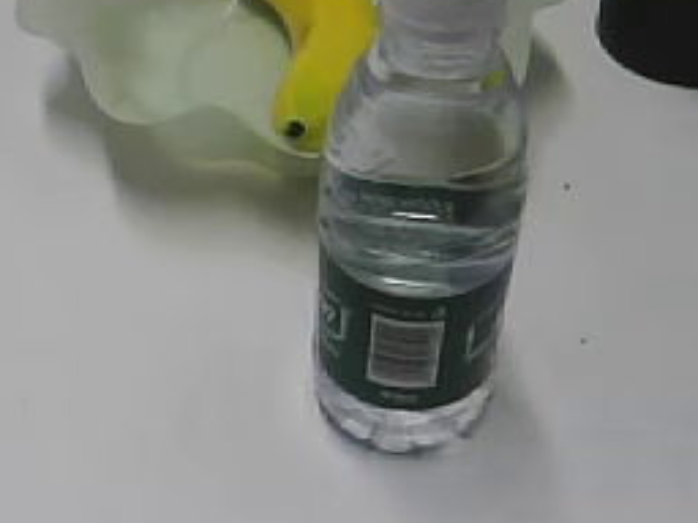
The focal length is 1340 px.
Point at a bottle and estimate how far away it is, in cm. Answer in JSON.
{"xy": [423, 151], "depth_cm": 34.8}
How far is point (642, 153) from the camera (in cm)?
53.0
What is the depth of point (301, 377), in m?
0.46
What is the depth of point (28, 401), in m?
0.46
